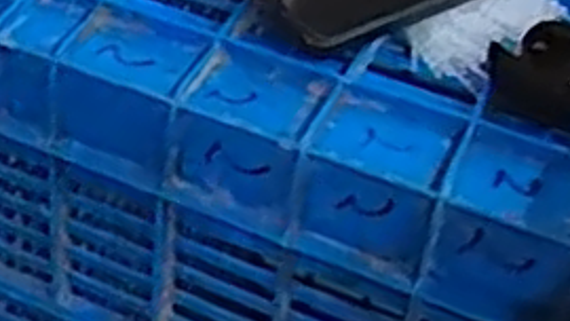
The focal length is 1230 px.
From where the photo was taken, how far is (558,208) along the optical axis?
19.28 inches

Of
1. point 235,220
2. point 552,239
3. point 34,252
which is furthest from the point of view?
point 34,252

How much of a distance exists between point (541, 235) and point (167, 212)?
0.171m

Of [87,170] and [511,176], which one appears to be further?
[87,170]

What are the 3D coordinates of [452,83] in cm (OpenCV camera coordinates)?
(7.3, -3.4, 53.9)

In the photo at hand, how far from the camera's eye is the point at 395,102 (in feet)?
1.721

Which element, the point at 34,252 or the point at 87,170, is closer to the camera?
the point at 87,170

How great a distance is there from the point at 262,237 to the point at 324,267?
3.0 cm

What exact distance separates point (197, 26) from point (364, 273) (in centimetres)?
13.4

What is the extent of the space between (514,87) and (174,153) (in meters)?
0.149

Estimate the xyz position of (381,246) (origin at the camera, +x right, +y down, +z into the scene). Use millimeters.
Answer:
(40, 35, 514)

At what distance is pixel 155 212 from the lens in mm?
563

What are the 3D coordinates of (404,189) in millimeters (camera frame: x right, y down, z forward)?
(48, 11, 496)

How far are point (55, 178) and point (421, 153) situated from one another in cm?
17.8

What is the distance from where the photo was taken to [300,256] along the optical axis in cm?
53.3

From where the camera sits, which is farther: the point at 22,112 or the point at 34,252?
the point at 34,252

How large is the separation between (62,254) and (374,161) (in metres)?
0.186

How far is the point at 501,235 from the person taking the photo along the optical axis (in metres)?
0.486

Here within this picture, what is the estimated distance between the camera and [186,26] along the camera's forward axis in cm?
55.6

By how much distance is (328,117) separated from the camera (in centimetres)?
52.6

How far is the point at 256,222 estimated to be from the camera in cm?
53.5

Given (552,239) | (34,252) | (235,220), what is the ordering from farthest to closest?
(34,252), (235,220), (552,239)

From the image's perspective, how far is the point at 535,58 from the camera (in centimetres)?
52.6
